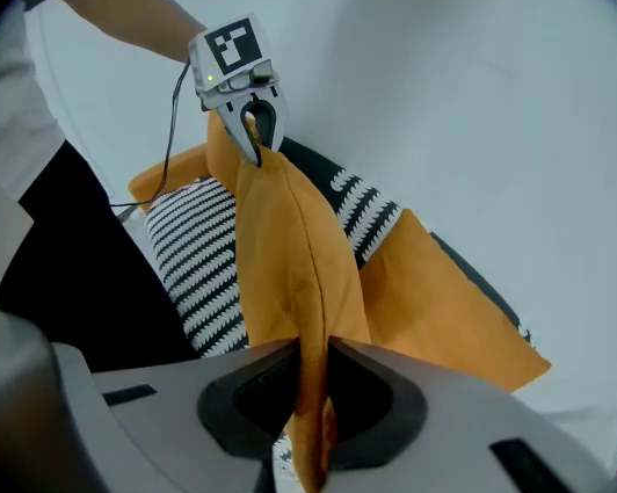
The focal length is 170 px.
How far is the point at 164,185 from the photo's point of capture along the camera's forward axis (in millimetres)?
796

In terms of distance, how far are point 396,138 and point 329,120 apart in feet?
0.713

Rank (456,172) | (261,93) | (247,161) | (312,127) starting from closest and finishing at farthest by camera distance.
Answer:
(261,93)
(247,161)
(456,172)
(312,127)

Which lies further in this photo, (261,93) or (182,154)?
(182,154)

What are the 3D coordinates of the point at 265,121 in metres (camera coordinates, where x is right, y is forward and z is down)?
(-0.070, 0.237, -0.195)

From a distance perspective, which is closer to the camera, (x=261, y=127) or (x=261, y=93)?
(x=261, y=93)

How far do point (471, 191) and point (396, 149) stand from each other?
204mm

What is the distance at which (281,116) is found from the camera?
224 millimetres

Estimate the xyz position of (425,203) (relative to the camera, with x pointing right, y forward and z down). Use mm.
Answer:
(298, 389, -111)

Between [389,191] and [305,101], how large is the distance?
1.317 feet

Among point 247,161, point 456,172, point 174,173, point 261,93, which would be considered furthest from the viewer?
point 174,173

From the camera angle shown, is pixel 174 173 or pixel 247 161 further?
pixel 174 173

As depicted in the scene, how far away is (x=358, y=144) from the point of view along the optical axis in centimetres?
44.0

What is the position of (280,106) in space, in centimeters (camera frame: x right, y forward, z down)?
(-4.3, 21.2, -20.2)

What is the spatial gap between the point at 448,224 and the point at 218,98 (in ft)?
1.711

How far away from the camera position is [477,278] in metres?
0.337

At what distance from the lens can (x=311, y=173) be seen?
54.5 centimetres

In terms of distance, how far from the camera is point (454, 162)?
0.284 m

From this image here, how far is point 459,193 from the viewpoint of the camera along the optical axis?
1.006 ft

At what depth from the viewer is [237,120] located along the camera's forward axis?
197 mm

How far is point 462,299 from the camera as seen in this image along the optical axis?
28.3 cm

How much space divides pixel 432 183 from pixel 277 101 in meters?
0.372

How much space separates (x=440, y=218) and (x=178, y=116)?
71.51 inches
